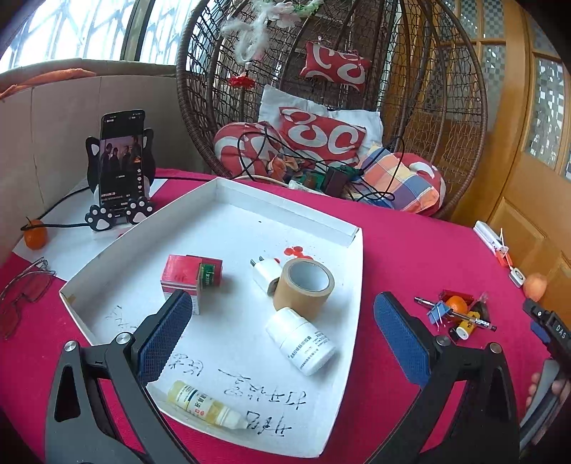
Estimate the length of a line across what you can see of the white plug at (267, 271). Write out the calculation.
Real span ≈ 3.1 cm
Endpoints: (256, 282), (277, 263)
Span in the image = √((277 − 256)² + (282 − 263)²) = 28 px
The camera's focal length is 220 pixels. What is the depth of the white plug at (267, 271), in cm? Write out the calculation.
Distance from the camera = focal length × real span ÷ span in the image = 220 × 3.1 ÷ 28 = 24.4 cm
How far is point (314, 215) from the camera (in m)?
0.33
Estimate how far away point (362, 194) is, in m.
0.62
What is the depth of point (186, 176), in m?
0.42
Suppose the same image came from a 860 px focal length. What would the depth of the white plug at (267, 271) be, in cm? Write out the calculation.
Distance from the camera = focal length × real span ÷ span in the image = 860 × 3.1 ÷ 28 = 95.2 cm
